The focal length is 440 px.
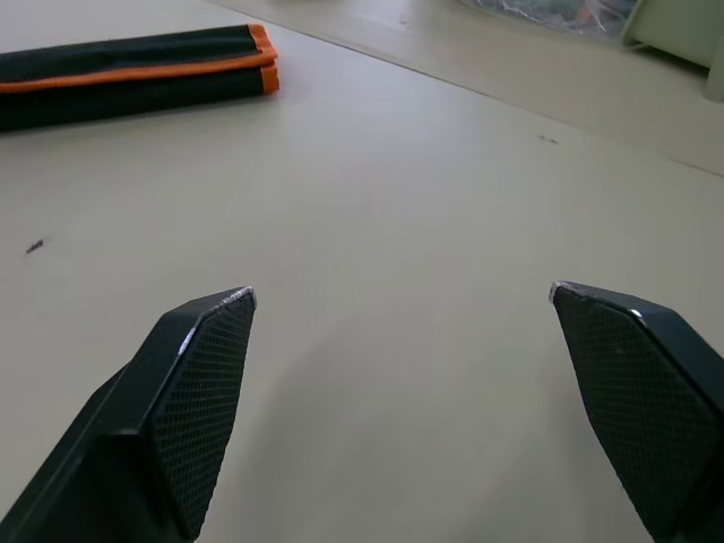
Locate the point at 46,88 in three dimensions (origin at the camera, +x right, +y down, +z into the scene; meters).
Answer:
(-0.146, -0.085, 0.206)

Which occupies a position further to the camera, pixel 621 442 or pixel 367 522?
pixel 367 522

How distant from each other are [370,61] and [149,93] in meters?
0.13

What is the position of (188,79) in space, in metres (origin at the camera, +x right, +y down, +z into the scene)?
(-0.086, -0.095, 0.221)

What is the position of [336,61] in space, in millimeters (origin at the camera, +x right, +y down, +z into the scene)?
(-16, -130, 276)

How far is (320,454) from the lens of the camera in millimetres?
105

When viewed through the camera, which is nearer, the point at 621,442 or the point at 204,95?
the point at 621,442

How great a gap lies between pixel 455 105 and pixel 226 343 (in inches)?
7.97

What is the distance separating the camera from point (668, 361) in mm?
64

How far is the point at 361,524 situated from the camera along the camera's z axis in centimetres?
9.7

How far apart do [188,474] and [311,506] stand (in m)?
0.04

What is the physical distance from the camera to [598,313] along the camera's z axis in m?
0.08

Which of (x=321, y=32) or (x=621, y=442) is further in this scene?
(x=321, y=32)

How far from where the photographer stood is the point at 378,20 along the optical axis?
317 millimetres

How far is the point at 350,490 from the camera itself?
10.1 centimetres

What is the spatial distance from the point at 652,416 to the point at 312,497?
0.07 metres

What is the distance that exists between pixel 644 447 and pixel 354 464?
0.06m

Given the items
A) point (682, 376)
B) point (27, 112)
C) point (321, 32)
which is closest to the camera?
point (682, 376)

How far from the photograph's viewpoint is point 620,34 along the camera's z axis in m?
0.28

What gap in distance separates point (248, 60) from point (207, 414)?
202mm

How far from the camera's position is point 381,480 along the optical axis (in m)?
0.10

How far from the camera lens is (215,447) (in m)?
0.08

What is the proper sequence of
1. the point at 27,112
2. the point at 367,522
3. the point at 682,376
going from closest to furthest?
the point at 682,376 → the point at 367,522 → the point at 27,112
